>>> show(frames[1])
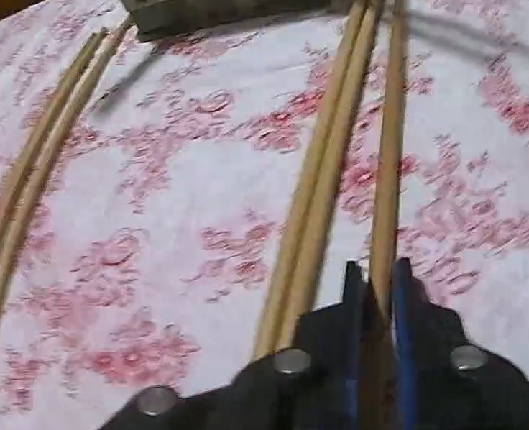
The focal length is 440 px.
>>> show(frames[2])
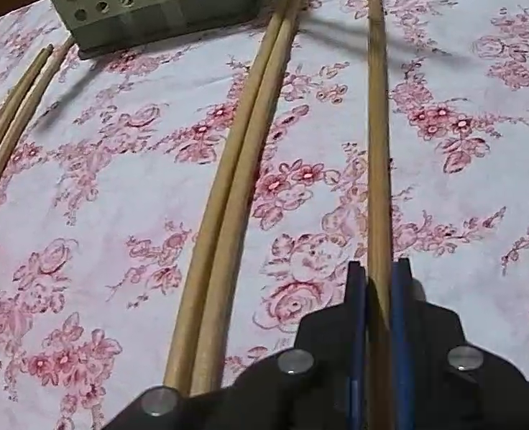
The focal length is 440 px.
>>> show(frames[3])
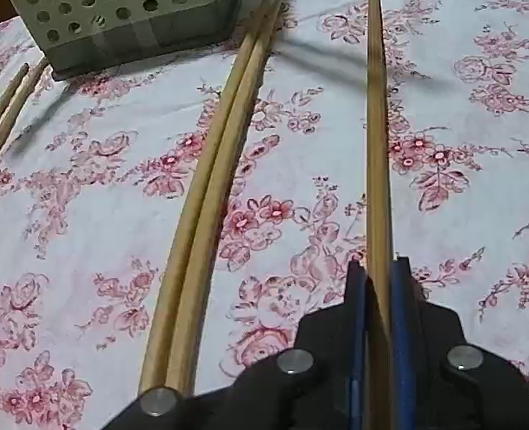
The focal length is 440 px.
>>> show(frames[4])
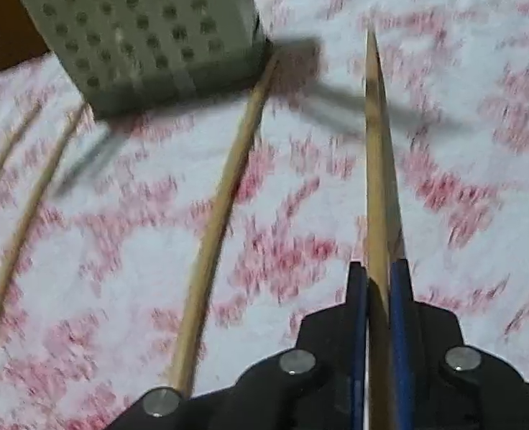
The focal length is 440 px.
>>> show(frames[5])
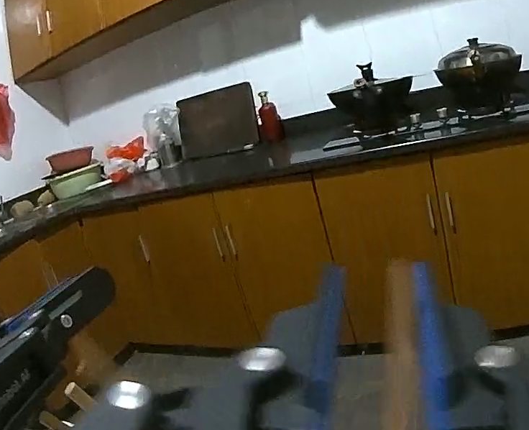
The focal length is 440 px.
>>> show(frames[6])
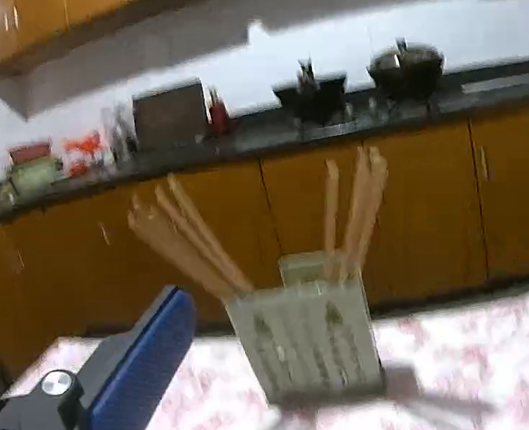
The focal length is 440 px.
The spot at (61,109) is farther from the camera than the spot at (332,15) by 55.0 cm.
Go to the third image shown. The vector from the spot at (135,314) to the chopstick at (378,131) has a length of 11.2 cm.
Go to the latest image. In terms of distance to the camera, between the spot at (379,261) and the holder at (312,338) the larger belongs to the spot at (379,261).
